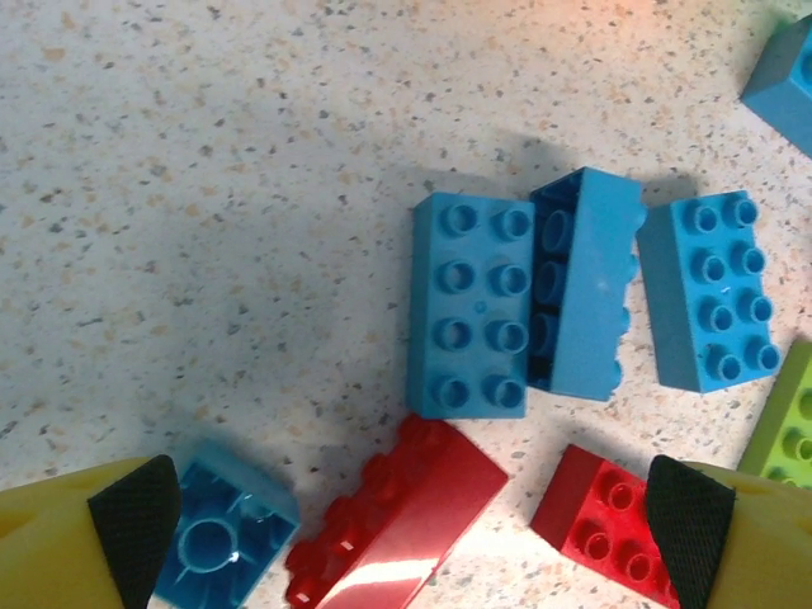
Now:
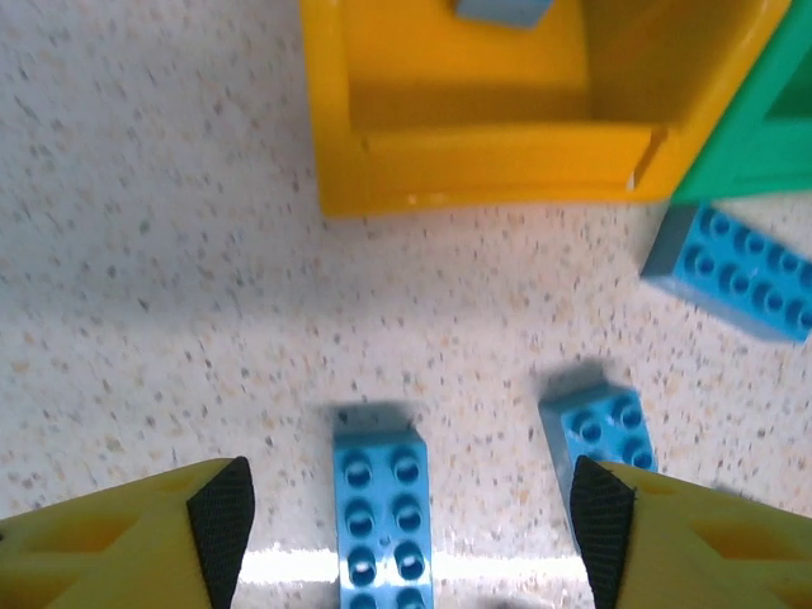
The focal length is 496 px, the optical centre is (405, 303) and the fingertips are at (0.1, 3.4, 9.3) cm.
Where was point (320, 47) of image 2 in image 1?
out of view
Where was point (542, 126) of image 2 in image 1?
out of view
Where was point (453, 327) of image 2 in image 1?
[553, 111]
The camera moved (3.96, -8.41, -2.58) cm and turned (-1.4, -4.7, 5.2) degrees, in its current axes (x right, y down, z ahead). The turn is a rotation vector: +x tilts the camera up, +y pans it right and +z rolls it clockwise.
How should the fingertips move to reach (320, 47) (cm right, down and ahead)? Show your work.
In image 1: out of view, so can't triangulate
Depth ≈ 11.2 cm
Right of the camera = (x − centre x) × depth ÷ focal length = (320 − 405) × 11.2 ÷ 496 = -1.9 cm
Down from the camera = (y − centre y) × depth ÷ focal length = (47 − 303) × 11.2 ÷ 496 = -5.8 cm
From the fingertips = (right, down, depth) − fingertips = (-1.9, -5.8, 11.2) − (0.1, 3.4, 9.3) = (-2.0, -9.2, 1.9) cm
If I closed now, would that point be between the fingertips? no
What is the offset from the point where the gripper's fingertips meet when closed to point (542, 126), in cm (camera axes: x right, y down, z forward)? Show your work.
In image 1: out of view, so can't triangulate
Depth ≈ 14.8 cm
Right of the camera = (x − centre x) × depth ÷ focal length = (542 − 405) × 14.8 ÷ 496 = 4.1 cm
Down from the camera = (y − centre y) × depth ÷ focal length = (126 − 303) × 14.8 ÷ 496 = -5.3 cm
From the fingertips = (right, down, depth) − fingertips = (4.1, -5.3, 14.8) − (0.1, 3.4, 9.3) = (4.0, -8.7, 5.5) cm
If I closed now, would that point be between the fingertips? no
